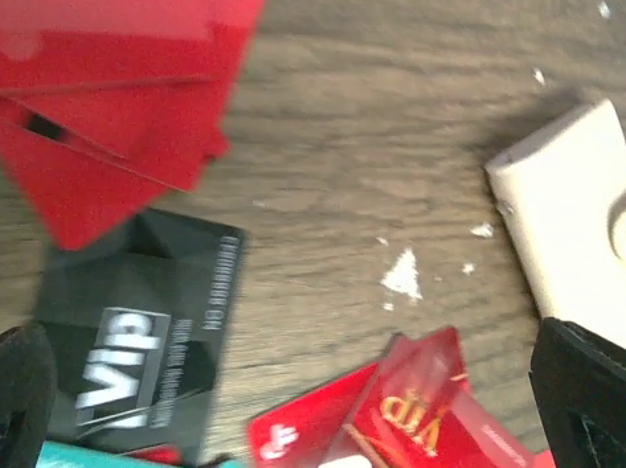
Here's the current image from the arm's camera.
### Which of the gripper's sides, left or right, faces the black card at (133,307) from the wrist camera's view?
[1] right [2] left
[2] left

### To slide the red card at (291,435) away from the black card at (133,307), which way do I push it, right or left, from the camera's view?
[1] left [2] right
[2] right

